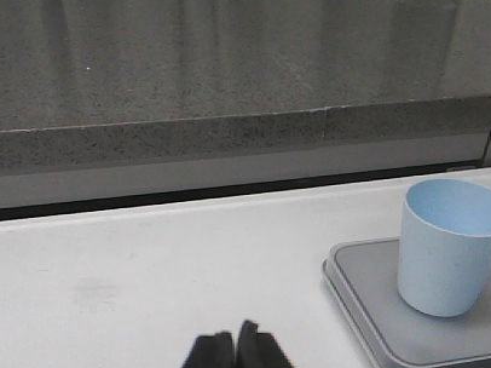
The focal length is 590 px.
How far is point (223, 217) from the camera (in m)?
0.61
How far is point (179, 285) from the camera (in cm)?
52.3
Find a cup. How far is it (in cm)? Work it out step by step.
Position in the image: (438, 259)
Edges: (434, 315), (468, 182)
Apparent size = √((468 - 434)² + (315 - 182)²) = 137 px
Real size ≈ 10.2 cm
Depth = focal length · real size / apparent size = 590 · 10.2 / 137 = 43.9 cm
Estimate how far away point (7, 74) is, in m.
0.66
